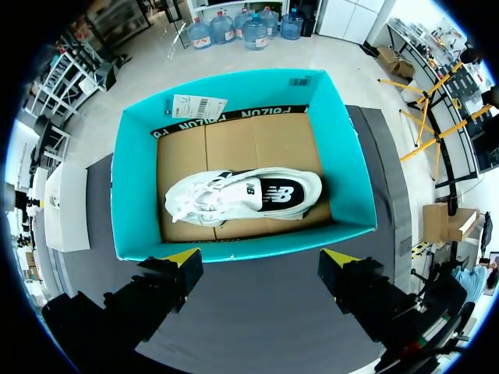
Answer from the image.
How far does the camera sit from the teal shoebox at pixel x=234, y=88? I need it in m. The z-distance from the camera to the teal shoebox at pixel x=234, y=88 is 0.256 meters.
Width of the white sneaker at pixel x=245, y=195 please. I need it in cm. The span of the white sneaker at pixel x=245, y=195 from edge to edge is 7.3 centimeters.
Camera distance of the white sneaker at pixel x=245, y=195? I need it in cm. The depth of the white sneaker at pixel x=245, y=195 is 24.8 centimeters.
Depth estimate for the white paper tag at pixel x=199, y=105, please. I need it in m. The white paper tag at pixel x=199, y=105 lies at roughly 0.282 meters from the camera.
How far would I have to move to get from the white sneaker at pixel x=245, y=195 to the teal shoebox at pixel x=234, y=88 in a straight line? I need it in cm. The direct distance between the white sneaker at pixel x=245, y=195 and the teal shoebox at pixel x=234, y=88 works out to 19.7 centimeters.
